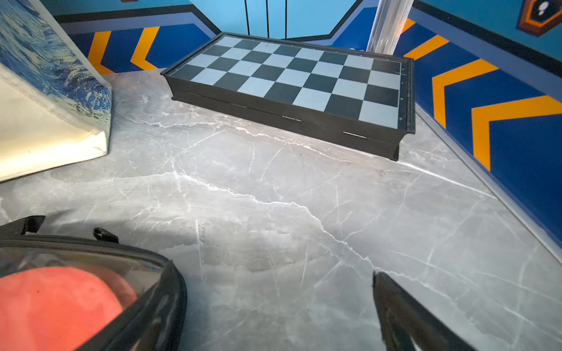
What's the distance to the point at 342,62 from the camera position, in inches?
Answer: The distance from the camera to the point at 342,62 is 10.8 in.
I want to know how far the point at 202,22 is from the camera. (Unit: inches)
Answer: The point at 202,22 is at a depth of 14.1 in.
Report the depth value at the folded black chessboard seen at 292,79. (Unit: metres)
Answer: Relative to the camera, the folded black chessboard seen at 292,79 sits at a depth of 0.250 m.
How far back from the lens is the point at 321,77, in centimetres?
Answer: The estimated depth of the point at 321,77 from the camera is 25.1 cm.
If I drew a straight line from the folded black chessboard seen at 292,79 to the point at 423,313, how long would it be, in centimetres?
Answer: Measured point to point, the folded black chessboard seen at 292,79 and the point at 423,313 are 24.2 cm apart.
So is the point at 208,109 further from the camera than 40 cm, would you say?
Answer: no
